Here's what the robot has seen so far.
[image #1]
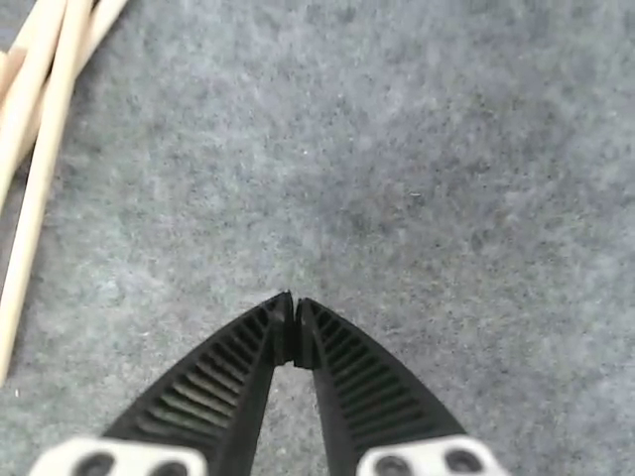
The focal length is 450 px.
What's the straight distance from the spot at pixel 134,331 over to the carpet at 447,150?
Approximately 0.118 metres.
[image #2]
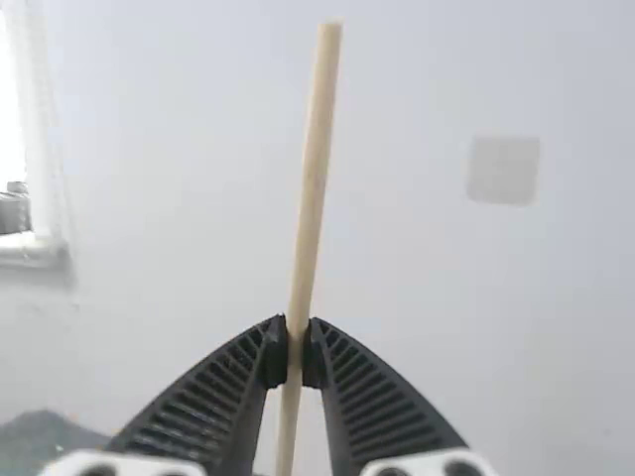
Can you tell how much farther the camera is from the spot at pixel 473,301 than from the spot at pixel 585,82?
Approximately 0.070 metres.
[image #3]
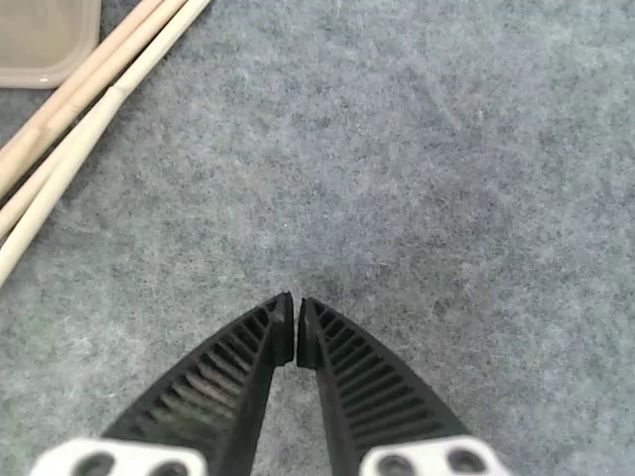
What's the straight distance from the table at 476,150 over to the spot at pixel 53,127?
Approximately 0.157 metres.
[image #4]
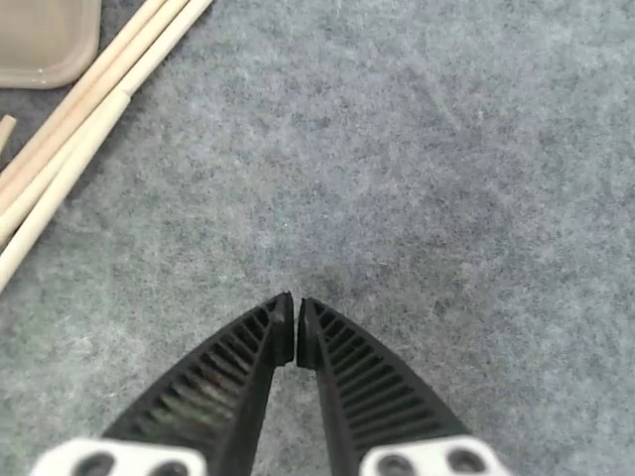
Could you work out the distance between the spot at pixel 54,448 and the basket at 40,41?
Approximately 0.136 metres.
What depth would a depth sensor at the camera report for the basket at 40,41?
Approximately 0.156 metres.
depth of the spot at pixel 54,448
Approximately 0.139 metres.
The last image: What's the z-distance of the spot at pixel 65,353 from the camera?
Approximately 0.146 metres.
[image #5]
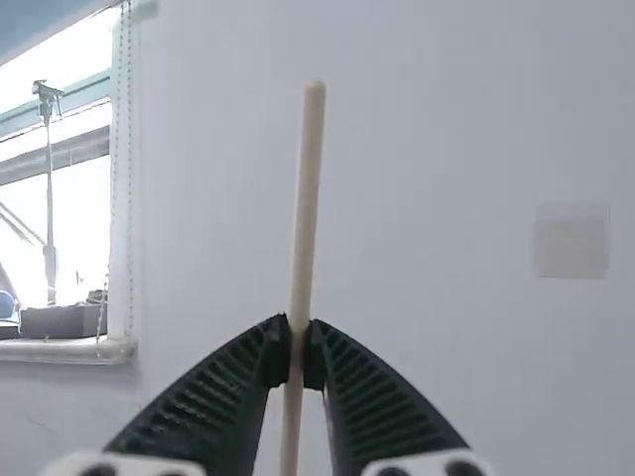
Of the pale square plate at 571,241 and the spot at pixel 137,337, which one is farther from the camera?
The spot at pixel 137,337.
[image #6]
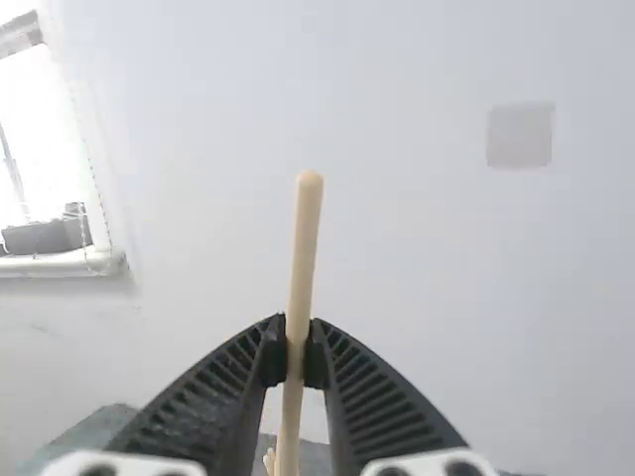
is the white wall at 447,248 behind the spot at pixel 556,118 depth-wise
Yes.
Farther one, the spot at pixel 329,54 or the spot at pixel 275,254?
The spot at pixel 275,254.
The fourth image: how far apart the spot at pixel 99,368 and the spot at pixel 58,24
Approximately 0.119 metres.
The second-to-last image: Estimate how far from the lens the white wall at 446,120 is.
Approximately 0.460 metres.
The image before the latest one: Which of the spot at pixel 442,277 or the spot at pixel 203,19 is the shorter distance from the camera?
The spot at pixel 442,277.
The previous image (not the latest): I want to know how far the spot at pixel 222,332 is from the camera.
Approximately 0.581 metres.
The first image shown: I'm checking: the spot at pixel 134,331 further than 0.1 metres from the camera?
Yes.
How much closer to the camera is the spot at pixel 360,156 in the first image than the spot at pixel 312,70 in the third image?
0.035 metres.
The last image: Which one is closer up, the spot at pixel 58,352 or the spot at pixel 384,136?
The spot at pixel 384,136.
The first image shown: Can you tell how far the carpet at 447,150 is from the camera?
Approximately 0.143 metres.
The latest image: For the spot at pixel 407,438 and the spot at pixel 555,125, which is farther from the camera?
The spot at pixel 555,125.
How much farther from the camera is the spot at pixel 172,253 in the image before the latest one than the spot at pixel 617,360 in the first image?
0.477 metres.
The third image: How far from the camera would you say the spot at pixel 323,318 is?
Approximately 0.124 metres.
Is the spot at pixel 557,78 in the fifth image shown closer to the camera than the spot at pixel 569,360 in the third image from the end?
No.
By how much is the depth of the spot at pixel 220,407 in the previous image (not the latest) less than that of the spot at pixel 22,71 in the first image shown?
0.045 metres.
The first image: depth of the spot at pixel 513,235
Approximately 0.145 metres.
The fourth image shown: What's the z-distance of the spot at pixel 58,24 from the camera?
Approximately 0.157 metres.
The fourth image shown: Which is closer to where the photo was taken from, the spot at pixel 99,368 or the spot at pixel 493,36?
The spot at pixel 99,368.
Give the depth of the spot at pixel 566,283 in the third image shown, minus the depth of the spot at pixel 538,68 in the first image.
0.025 metres.
